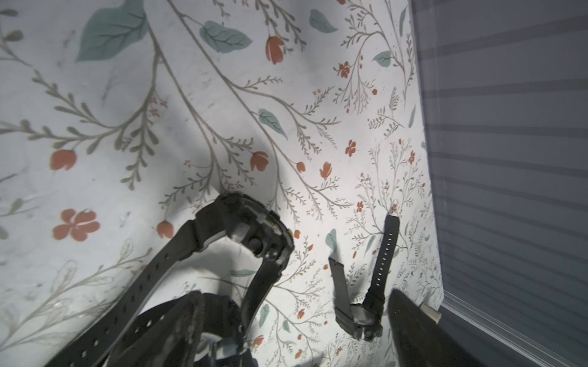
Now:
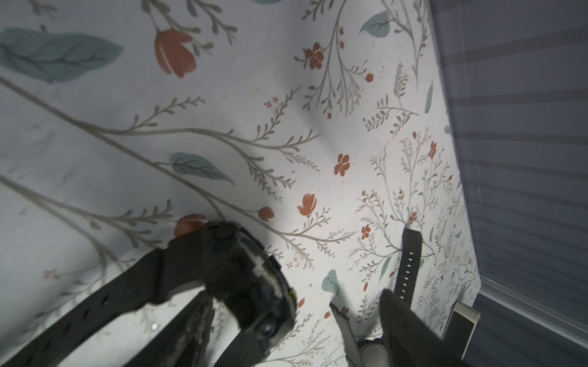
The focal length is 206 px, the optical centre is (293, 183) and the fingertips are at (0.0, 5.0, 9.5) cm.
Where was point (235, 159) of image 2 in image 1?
[291, 122]
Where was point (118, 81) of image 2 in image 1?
[245, 58]
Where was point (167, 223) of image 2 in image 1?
[248, 152]
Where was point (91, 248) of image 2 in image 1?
[209, 154]
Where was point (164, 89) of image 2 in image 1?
[265, 69]
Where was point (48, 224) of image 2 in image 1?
[195, 131]
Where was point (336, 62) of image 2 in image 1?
[356, 76]
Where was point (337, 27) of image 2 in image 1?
[359, 54]
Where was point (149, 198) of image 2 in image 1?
[243, 132]
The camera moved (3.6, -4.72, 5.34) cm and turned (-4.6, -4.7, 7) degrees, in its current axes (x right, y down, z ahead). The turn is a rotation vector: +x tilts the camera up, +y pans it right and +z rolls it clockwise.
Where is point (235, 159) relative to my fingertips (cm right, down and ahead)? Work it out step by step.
Same point in image 1: (291, 122)
Lens distortion: small
Corrected for the turn = (291, 122) rotated by (4.6, 4.7, -7) degrees = (299, 103)
Shift in x = 299 − 235 = 64 px
Pixels from centre = 299 − 293 = 6 px
Depth = (focal length × move right − pixels from centre × move ahead) ÷ shift = (206 × 3.6 − 6 × 5.34) ÷ 64 = (741.6 − 32.04) ÷ 64 = 709.56 ÷ 64 = 11.1 cm
Right of the camera = (x − centre x) × depth ÷ focal length = (235 − 293) × 11.1 ÷ 206 = -3.1 cm
Down from the camera = (y − centre y) × depth ÷ focal length = (159 − 183) × 11.1 ÷ 206 = -1.3 cm
Offset = (right, down, depth) − fingertips = (-3.1, -1.3, 11.1) − (0.0, 5.0, 9.5) = (-3.1, -6.3, 1.6) cm
Between the fingers? no
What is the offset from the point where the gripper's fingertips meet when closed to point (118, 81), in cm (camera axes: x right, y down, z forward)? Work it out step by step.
Same point in image 1: (245, 58)
Lens distortion: small
Corrected for the turn = (245, 58) rotated by (4.6, 4.7, -7) degrees = (244, 43)
Shift in x = 244 − 118 = 126 px
Pixels from centre = 244 − 293 = -49 px
Depth = (focal length × move right − pixels from centre × move ahead) ÷ shift = (206 × 3.6 − (-49) × 5.34) ÷ 126 = (741.6 − (-261.66)) ÷ 126 = 1003.26 ÷ 126 = 8.0 cm
Right of the camera ≈ -6.9 cm
Down from the camera ≈ -3.7 cm
Offset = (right, down, depth) − fingertips = (-6.9, -3.7, 8.0) − (0.0, 5.0, 9.5) = (-6.9, -8.7, -1.5) cm
Between the fingers? no
